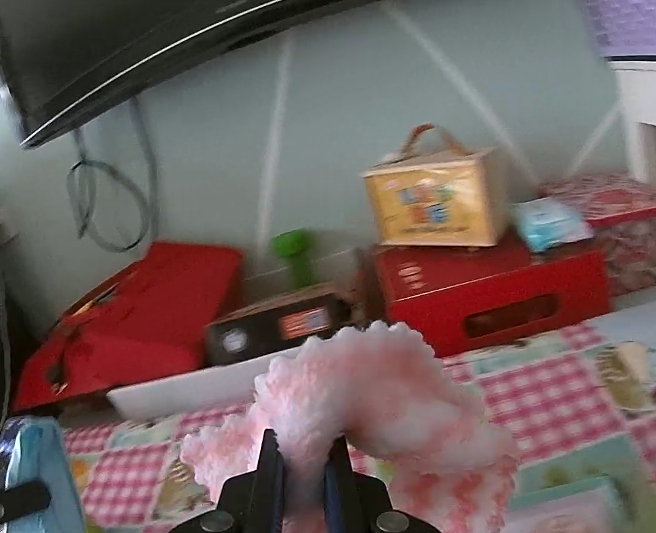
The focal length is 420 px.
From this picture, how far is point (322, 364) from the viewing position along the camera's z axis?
0.104 metres

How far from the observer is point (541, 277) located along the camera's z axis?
0.519 m

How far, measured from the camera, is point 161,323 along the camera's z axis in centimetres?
57.4

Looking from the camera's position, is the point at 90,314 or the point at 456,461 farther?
the point at 90,314

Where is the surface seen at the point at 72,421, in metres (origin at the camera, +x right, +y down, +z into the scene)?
(-0.559, 0.323, 0.736)

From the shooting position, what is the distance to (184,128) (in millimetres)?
728

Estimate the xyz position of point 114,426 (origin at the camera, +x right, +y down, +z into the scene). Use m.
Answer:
(-0.318, 0.231, 0.525)

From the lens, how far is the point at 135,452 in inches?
17.94

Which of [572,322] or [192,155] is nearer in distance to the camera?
[572,322]

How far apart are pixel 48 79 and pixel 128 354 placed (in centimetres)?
49.7

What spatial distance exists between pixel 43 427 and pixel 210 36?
1.801 feet

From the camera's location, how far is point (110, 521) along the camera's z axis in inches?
14.02

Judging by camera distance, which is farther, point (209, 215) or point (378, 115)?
point (209, 215)

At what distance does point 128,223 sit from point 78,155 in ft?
0.636

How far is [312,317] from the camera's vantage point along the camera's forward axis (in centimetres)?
52.9

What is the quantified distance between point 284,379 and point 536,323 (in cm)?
51.3

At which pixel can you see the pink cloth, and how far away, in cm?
[358,395], 10.2 cm

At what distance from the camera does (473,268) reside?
564mm
